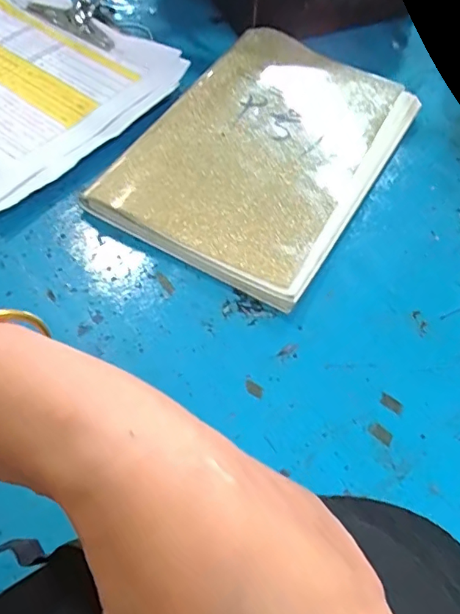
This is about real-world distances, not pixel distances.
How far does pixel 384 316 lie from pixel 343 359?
4.5 cm

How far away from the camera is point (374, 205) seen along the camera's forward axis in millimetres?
381

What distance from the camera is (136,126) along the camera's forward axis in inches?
15.98

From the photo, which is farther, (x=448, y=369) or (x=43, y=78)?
(x=43, y=78)

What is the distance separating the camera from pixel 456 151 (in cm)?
41.9

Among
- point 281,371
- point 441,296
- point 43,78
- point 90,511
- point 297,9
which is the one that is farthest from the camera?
point 297,9

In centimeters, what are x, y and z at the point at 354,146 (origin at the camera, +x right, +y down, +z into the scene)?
(10.1, -13.1, 39.9)

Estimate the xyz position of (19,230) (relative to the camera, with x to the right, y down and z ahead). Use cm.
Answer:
(-15.4, -5.6, 35.9)

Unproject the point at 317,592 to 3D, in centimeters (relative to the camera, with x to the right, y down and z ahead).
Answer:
(2.1, 6.9, 11.8)

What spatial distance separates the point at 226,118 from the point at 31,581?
341 mm

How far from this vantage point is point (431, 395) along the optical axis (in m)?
0.30

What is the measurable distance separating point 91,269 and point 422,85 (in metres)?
0.36

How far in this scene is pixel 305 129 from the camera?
40.5cm

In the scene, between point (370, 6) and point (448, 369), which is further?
point (370, 6)

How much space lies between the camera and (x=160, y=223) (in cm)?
35.8

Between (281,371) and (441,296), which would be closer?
(281,371)

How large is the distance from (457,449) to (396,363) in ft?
0.20

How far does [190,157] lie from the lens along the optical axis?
37.4 centimetres

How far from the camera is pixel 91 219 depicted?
1.187 ft

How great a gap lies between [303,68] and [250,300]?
0.24 metres

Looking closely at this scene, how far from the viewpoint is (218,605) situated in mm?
109

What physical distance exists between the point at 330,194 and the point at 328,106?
10.0 cm

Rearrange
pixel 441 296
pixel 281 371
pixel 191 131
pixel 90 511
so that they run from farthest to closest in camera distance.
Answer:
pixel 191 131
pixel 441 296
pixel 281 371
pixel 90 511
